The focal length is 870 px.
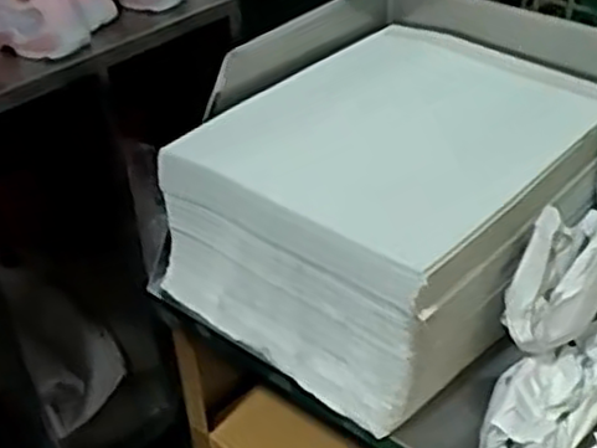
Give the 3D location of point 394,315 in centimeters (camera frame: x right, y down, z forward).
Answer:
(7.4, 7.1, 67.1)

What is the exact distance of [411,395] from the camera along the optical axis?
689mm

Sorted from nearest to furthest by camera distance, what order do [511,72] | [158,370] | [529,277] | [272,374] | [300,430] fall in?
[529,277], [272,374], [511,72], [300,430], [158,370]

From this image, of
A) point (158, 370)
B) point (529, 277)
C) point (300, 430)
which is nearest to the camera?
point (529, 277)

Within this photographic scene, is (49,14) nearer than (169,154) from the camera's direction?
No

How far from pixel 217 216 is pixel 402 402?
23.8 cm

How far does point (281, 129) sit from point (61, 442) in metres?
0.810

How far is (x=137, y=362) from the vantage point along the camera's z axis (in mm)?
1558

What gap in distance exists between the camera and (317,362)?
29.41 inches

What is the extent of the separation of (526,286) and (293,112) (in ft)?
0.997

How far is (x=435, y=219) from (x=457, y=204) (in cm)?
2.9

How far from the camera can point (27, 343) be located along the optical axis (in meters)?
1.501

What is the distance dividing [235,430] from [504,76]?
19.67 inches

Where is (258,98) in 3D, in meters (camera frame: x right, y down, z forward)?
(-0.039, -0.124, 0.863)

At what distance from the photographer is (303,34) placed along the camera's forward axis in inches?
35.42

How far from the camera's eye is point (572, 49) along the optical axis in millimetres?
881

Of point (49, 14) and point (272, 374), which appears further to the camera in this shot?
point (49, 14)

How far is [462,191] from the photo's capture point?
921mm

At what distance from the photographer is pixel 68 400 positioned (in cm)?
146.1

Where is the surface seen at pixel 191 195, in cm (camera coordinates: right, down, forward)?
(-9.8, -2.6, 80.0)

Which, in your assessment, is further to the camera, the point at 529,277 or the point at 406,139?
the point at 406,139

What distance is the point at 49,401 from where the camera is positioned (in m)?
1.440

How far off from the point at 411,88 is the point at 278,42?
14.4 centimetres
